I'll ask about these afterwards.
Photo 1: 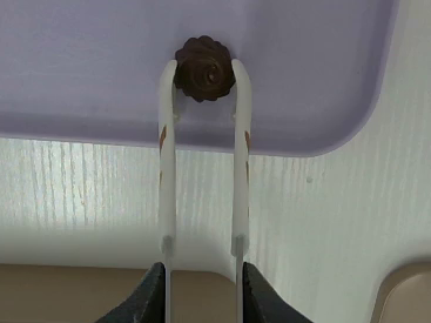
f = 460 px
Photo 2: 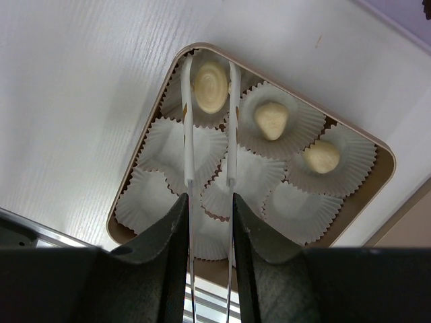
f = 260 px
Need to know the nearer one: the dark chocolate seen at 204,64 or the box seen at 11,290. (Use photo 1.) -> the dark chocolate
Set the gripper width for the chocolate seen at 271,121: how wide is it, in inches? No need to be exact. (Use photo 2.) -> around 1 inch
